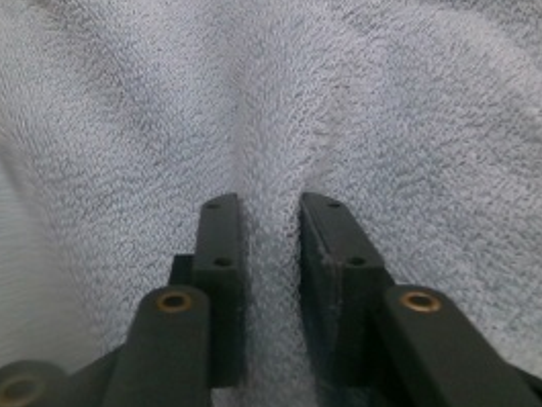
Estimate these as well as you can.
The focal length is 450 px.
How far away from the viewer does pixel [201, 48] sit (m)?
approximately 0.157 meters
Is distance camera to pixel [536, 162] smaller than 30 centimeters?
yep
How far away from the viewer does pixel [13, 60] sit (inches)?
approximately 6.1 inches
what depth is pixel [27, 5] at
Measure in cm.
approximately 16.8 centimeters
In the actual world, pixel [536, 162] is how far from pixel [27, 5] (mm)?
approximately 184 millimeters
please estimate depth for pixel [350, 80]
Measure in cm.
approximately 13.5 centimeters
